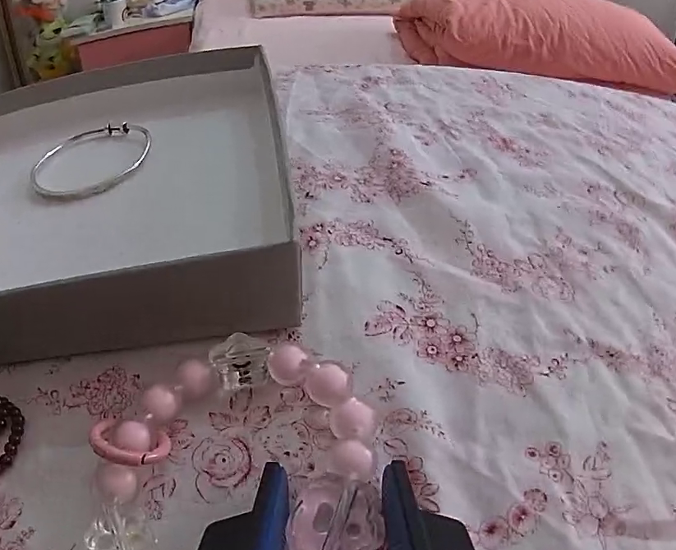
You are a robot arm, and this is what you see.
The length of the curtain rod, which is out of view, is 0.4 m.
1. Which is nearest the camera out of the coral duvet at x=543, y=32 and the floral bedspread at x=625, y=328?
the floral bedspread
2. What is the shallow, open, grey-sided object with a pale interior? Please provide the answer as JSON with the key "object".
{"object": "box"}
3. how far away is the grey tray at x=25, y=328 from the camera in this shot
about 13.5 cm
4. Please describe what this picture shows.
A gripper is positioned at a beaded piece on a floral-patterned fabric, beside an open box containing a thin silver-coloured ring-shaped item.
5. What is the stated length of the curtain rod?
0.4 m
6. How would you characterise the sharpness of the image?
Somewhat soft, with limited fine detail.
